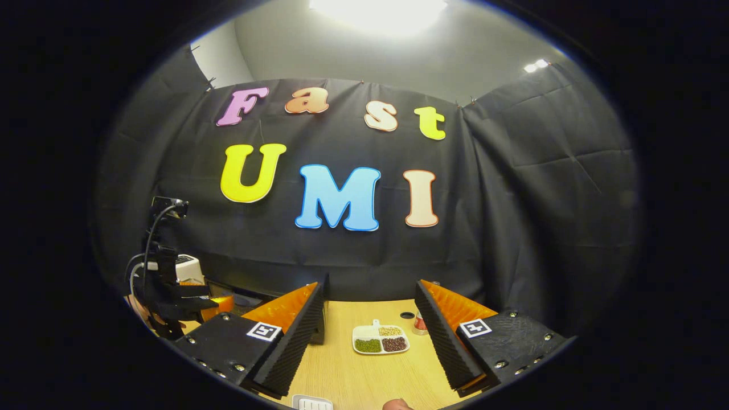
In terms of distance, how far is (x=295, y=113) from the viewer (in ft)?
2.463

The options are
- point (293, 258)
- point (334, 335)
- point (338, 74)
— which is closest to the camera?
point (334, 335)

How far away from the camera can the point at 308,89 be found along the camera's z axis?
31.18 inches

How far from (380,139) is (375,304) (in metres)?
0.805

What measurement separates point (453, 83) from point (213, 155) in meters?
1.723

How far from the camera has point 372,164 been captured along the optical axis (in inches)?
30.53

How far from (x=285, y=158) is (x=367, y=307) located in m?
0.752

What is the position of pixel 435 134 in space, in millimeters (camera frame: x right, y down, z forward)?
(386, -461, 882)

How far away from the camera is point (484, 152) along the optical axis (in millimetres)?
828

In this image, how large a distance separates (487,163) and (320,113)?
91.4 centimetres

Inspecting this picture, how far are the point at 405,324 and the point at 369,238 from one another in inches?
15.61

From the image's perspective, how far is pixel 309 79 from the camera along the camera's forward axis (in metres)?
0.810

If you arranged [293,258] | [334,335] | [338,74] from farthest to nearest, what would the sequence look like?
[338,74]
[293,258]
[334,335]

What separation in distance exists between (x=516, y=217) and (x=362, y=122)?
0.895m

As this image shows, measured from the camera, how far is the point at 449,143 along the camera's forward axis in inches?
35.17

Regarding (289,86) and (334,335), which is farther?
(289,86)

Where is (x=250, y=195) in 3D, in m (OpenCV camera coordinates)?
(-0.474, -0.062, 0.654)

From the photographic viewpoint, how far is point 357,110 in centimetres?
81.4

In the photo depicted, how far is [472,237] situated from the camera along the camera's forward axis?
798mm

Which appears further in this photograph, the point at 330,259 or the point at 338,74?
the point at 338,74

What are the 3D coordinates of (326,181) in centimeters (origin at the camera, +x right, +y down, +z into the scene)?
(-16.0, -12.5, 72.3)

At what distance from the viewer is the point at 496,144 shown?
2.444ft

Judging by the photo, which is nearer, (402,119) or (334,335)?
(334,335)
